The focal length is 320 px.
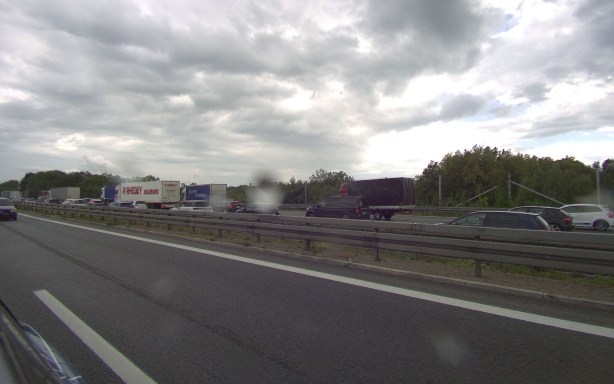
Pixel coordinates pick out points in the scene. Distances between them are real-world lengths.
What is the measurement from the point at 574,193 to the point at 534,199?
3728mm

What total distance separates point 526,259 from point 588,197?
130ft

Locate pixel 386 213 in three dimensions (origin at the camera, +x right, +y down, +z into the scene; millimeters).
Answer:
(6649, 1745, 25248)

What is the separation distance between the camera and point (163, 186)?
4113 centimetres

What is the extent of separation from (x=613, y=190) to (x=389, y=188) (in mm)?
49341

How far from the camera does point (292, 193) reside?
49.8 meters

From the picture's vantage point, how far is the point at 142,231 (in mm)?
13077

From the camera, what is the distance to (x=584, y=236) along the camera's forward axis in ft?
15.1

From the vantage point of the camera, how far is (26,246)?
9547 millimetres

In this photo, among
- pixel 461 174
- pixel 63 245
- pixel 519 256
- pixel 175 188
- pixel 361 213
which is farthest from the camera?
pixel 461 174

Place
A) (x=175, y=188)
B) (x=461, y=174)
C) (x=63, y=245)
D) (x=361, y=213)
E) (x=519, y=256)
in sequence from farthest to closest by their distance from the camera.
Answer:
(x=461, y=174)
(x=175, y=188)
(x=361, y=213)
(x=63, y=245)
(x=519, y=256)

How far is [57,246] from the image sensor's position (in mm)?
9505

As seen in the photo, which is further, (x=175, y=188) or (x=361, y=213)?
(x=175, y=188)

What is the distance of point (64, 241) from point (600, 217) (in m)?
25.3

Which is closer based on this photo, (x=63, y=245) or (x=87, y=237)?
(x=63, y=245)

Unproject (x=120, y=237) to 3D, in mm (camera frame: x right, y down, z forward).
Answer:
(-6710, 1661, 11742)

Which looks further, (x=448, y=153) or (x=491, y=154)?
(x=448, y=153)

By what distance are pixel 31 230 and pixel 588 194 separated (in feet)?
155

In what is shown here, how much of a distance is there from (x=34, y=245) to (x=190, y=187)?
3643 cm

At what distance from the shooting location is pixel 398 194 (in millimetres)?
23957

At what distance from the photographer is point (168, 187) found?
41.9 meters

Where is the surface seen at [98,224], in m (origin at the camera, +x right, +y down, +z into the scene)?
(-10.56, 1.70, 16.58)

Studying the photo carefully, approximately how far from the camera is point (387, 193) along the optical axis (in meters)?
24.7
